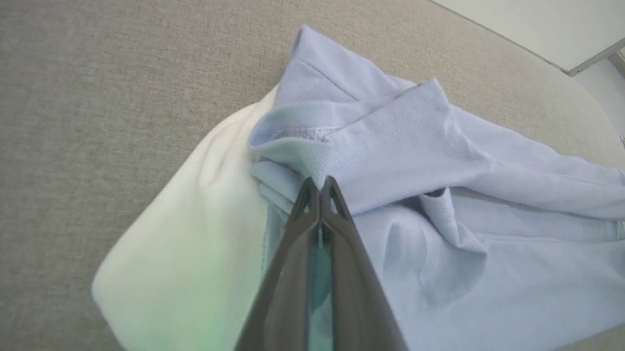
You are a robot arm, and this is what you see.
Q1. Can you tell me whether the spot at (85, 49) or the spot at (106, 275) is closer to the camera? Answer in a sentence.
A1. Comparing the spot at (85, 49) and the spot at (106, 275), the smaller distance from the camera belongs to the spot at (106, 275).

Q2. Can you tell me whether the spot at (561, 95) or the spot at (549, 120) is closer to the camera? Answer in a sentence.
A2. Comparing the spot at (561, 95) and the spot at (549, 120), the smaller distance from the camera belongs to the spot at (549, 120).

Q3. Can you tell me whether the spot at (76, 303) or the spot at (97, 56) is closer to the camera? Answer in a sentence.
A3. Comparing the spot at (76, 303) and the spot at (97, 56), the smaller distance from the camera belongs to the spot at (76, 303).

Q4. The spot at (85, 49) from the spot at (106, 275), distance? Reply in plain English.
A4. Straight-line distance, the spot at (85, 49) to the spot at (106, 275): 12.4 cm.

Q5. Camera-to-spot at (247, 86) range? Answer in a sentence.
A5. In this image, the depth of the spot at (247, 86) is roughly 15.3 cm.

